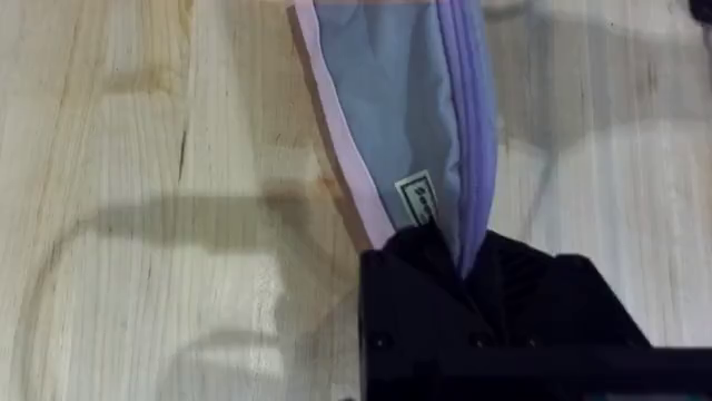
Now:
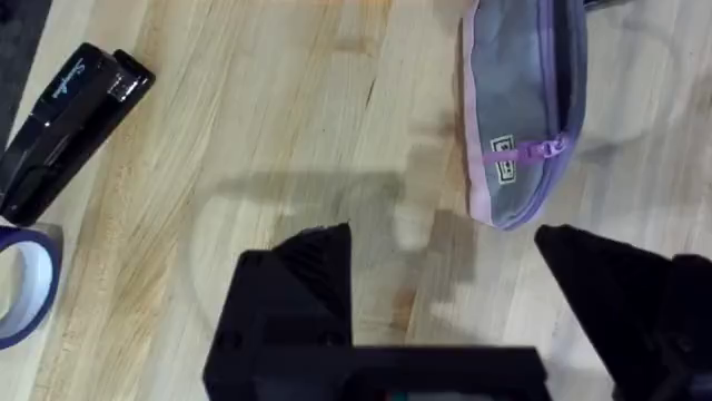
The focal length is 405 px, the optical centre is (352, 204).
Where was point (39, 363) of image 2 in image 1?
out of view
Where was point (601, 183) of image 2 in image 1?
[551, 216]
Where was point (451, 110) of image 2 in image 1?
[320, 155]
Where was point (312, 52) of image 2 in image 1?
[64, 102]
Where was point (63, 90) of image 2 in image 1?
out of view
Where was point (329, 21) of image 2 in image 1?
[88, 47]
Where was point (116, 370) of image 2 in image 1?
out of view
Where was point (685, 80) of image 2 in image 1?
[615, 59]
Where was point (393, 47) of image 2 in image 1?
[207, 73]
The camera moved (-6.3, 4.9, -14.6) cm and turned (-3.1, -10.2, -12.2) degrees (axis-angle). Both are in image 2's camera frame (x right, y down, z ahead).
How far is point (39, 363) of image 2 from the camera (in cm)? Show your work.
Same point in image 1: out of view, so can't triangulate
Estimated depth ≈ 36.8 cm
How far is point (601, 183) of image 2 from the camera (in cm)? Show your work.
Same point in image 1: (551, 216)
Lens distortion: small
Corrected for the turn = (551, 216) rotated by (3.1, 10.2, 12.2) degrees = (643, 249)
Parallax in y = 249 - 183 = 66 px
Pixels from centre = 249 - 204 = 45 px
Depth = (focal length × move down - pixels from centre × move ahead) / parallax = (405 × 4.9 - 45 × (-14.6)) / 66 = (1984.5 - (-657)) / 66 = 2641.5 / 66 = 40.0 cm
